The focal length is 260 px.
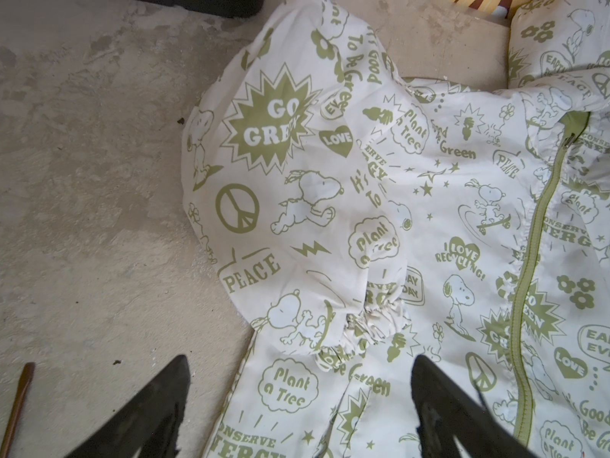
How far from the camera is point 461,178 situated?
28.5 cm

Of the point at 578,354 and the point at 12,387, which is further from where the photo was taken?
the point at 578,354

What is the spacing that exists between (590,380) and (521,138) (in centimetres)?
25.4

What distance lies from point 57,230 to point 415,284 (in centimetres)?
30.2

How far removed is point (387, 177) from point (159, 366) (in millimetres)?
253

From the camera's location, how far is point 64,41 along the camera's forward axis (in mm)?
207

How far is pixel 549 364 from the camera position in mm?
276

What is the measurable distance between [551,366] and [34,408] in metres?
0.453

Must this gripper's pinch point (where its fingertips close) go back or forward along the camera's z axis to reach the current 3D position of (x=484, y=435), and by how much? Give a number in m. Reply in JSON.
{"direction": "back", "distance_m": 0.033}

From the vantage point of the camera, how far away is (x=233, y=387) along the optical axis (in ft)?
0.640

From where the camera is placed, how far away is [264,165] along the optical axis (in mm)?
163

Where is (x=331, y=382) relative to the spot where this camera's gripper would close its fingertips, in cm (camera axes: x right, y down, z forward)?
(2.4, 7.1, 12.2)

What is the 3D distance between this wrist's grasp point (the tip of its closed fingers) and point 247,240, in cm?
8.9

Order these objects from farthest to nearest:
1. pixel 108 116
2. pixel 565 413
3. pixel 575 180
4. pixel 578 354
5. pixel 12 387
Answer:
pixel 575 180, pixel 578 354, pixel 565 413, pixel 108 116, pixel 12 387

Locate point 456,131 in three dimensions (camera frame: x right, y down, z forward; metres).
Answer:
(0.167, -0.101, 0.286)

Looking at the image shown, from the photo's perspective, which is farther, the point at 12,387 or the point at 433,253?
the point at 433,253

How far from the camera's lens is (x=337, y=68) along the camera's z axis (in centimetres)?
17.2

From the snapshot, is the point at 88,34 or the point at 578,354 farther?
the point at 578,354

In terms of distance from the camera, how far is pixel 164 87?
0.223m

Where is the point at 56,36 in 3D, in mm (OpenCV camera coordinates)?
(-207, -150, 207)

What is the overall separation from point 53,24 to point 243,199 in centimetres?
22.7

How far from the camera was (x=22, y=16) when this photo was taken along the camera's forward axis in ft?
0.664

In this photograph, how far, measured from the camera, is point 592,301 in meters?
0.298

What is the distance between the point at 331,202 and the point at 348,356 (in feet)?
0.393

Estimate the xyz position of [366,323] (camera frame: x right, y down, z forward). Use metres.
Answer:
(0.048, 0.069, 0.203)

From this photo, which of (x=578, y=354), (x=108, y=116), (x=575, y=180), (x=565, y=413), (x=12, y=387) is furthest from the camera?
(x=575, y=180)

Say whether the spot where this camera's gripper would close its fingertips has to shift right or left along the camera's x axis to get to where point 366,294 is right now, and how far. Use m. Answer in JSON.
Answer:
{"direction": "right", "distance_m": 0.047}
